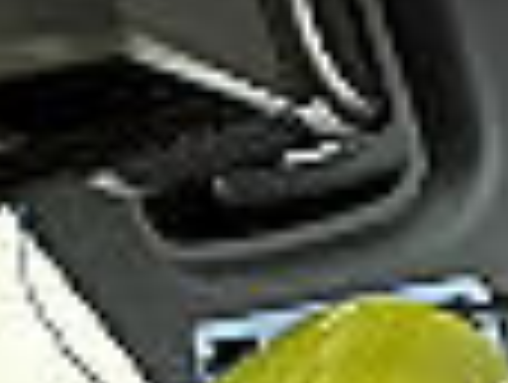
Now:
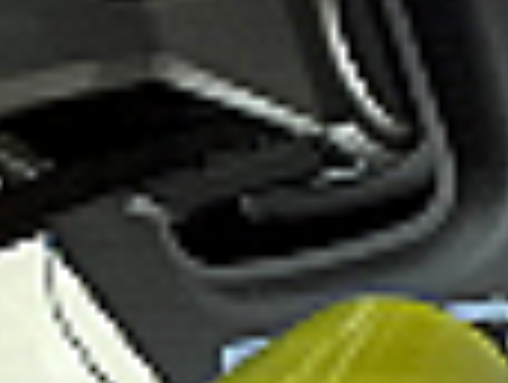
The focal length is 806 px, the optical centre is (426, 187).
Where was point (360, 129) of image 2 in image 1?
[332, 109]
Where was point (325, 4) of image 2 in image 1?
out of view
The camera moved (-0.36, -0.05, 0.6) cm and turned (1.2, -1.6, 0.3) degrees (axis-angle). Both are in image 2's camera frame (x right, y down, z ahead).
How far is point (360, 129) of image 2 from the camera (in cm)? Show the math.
Match in image 1: (332, 109)
Lens distortion: small
Corrected for the turn = (332, 109) rotated by (-1.2, 1.6, -0.3) degrees = (355, 127)
Shift in x = 355 - 360 = -5 px, too small to triangulate
Estimated depth ≈ 40.2 cm
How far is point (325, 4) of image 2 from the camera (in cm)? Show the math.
Match in image 1: out of view, so can't triangulate
Estimated depth ≈ 39.3 cm
